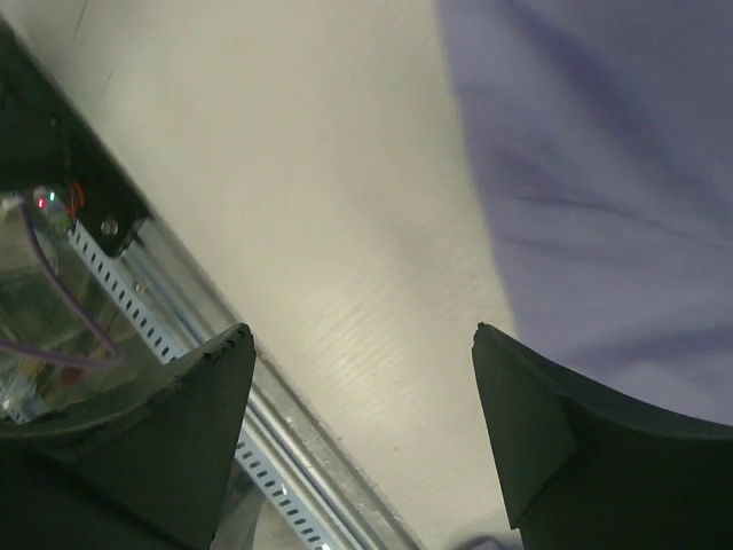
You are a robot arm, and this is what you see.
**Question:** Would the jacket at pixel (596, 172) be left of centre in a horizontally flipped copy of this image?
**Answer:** yes

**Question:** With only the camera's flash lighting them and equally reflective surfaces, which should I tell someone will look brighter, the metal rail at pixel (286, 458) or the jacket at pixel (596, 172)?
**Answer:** the jacket

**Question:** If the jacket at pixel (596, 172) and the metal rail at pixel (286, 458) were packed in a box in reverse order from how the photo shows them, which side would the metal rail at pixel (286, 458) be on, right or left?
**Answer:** right

